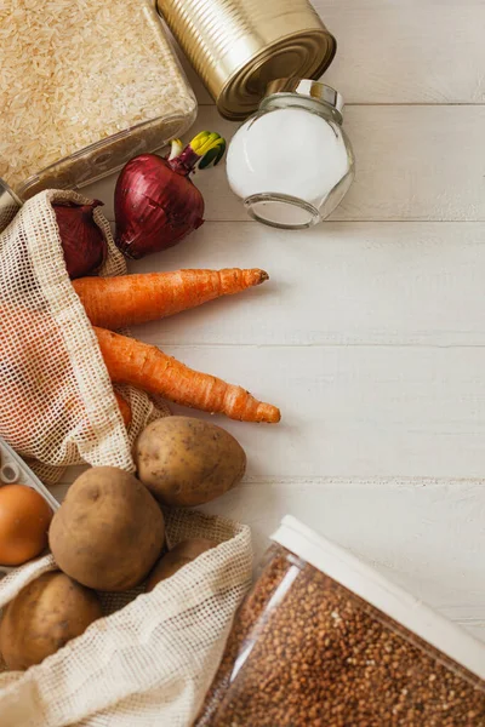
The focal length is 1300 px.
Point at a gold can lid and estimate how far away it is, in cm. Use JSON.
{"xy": [275, 69], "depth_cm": 88.3}
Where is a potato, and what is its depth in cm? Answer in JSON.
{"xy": [107, 530], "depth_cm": 74.8}
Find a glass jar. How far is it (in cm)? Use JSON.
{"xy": [292, 155], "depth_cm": 84.6}
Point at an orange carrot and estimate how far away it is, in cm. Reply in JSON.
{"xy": [158, 292], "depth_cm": 85.7}
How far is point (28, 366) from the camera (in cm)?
81.5
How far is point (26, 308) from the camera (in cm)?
81.9
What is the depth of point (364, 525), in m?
0.85
